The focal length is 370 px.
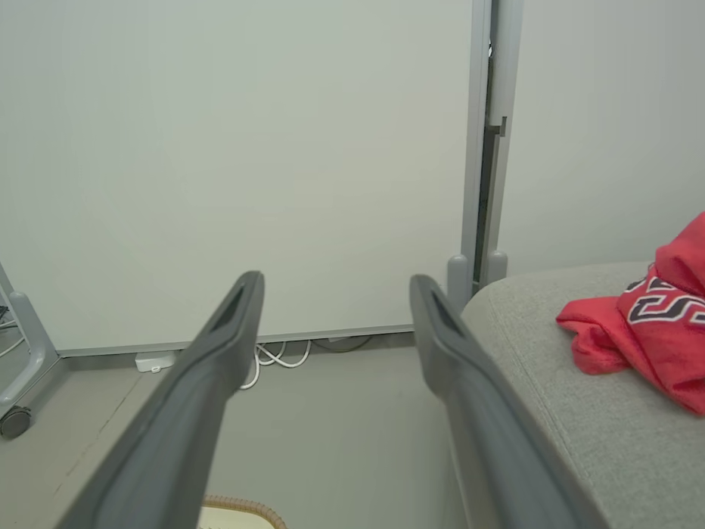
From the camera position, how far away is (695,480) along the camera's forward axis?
0.700ft

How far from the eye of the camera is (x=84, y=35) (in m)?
0.564

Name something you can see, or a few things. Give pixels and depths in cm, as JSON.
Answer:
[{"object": "seat", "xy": [615, 434], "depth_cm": 25.4}]

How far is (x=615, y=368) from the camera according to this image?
294mm

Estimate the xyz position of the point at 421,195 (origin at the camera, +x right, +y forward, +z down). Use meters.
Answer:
(0.130, 0.705, -0.131)

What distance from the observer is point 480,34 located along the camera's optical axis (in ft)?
1.932

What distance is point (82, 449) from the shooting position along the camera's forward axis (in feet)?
2.245

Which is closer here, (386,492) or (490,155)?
(386,492)

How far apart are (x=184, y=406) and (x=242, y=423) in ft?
2.431

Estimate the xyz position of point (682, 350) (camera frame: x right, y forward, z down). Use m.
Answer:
(0.222, 0.247, 0.058)

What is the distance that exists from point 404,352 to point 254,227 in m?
0.449

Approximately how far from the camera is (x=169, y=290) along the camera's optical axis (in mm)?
780

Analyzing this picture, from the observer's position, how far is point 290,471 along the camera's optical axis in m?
0.626

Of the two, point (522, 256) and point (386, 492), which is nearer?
point (386, 492)

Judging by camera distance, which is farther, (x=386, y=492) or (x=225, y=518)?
(x=386, y=492)

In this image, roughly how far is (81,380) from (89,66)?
2.322 ft

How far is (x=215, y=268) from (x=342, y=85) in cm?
43.2

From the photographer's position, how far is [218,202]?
69.8 cm
